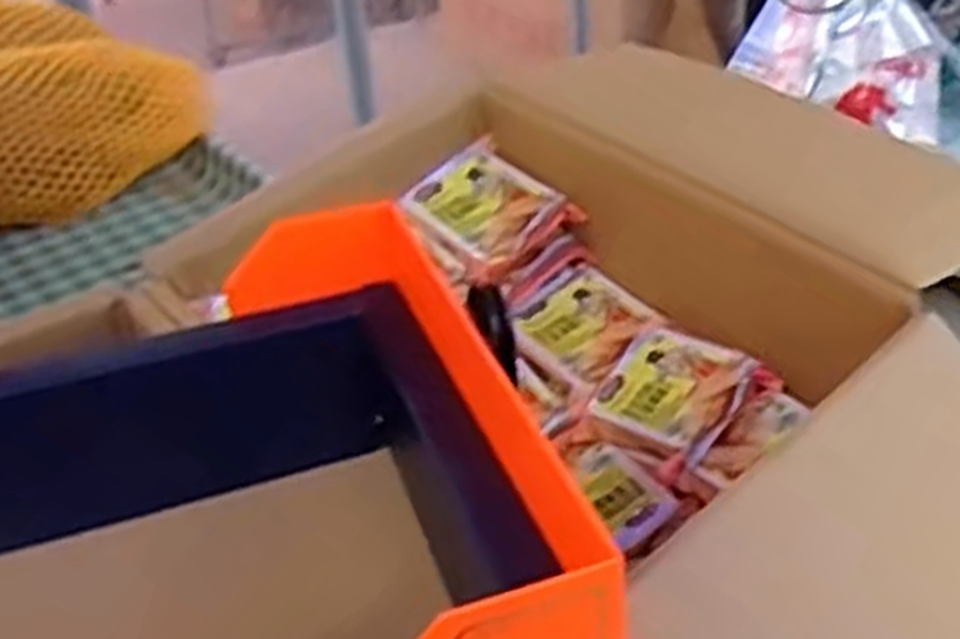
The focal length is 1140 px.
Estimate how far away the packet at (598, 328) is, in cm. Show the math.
Opposite edges: (535, 365), (622, 287)
Physical size ≈ 8.2 cm
Size in pixels = sqrt((622 - 535)^2 + (365 - 287)^2) = 117 px
Distance from the camera = focal length * physical size / size in pixels = 1140 * 8.2 / 117 = 79.9 cm
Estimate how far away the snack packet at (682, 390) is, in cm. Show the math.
Opposite edges: (616, 361), (731, 414)
Physical size ≈ 8.2 cm
Size in pixels = sqrt((731 - 616)^2 + (414 - 361)^2) = 127 px
Distance from the camera = focal length * physical size / size in pixels = 1140 * 8.2 / 127 = 73.6 cm
